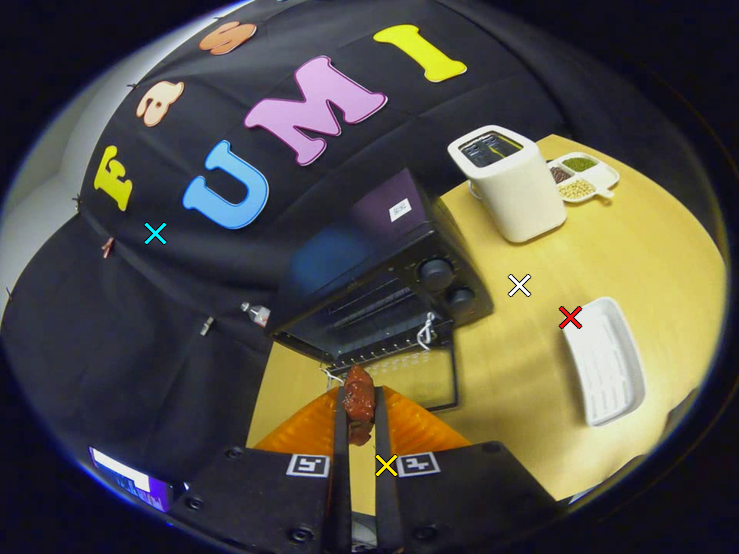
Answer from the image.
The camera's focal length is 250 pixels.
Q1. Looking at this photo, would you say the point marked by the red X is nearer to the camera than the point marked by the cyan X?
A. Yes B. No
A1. A

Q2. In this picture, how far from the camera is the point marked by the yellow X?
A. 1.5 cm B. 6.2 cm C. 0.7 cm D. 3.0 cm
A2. B

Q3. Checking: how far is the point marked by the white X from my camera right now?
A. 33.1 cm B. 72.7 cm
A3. A

